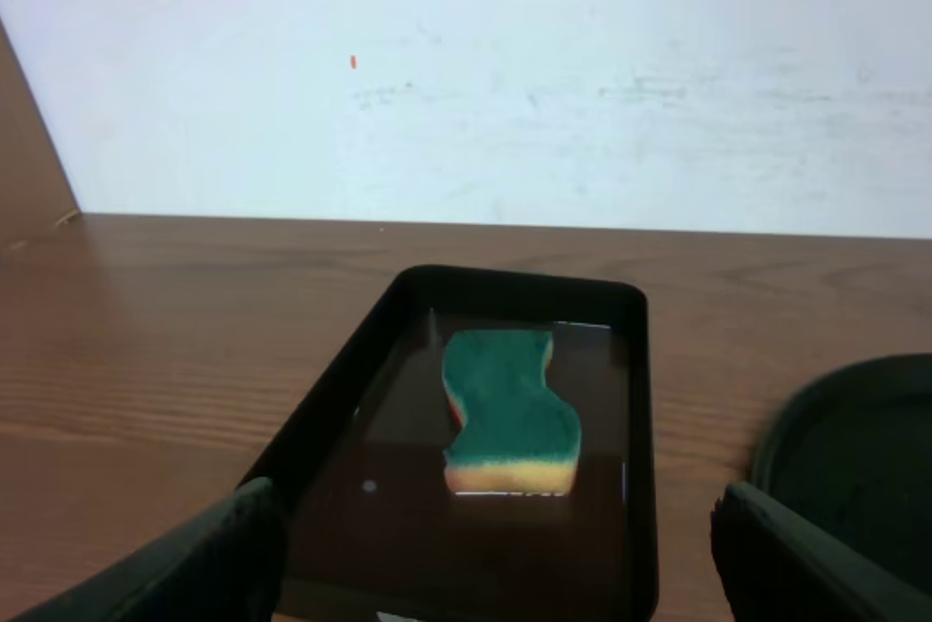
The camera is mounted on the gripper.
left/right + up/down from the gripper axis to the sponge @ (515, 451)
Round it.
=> 1 centimeter right and 12 centimeters down.
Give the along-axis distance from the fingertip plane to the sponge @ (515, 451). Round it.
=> Approximately 16 centimeters.
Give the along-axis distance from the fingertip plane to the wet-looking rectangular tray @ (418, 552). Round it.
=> Approximately 12 centimeters.
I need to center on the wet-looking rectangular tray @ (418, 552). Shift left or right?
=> Left.
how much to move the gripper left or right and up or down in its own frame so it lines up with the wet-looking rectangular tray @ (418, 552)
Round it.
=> 4 centimeters left and 15 centimeters down.
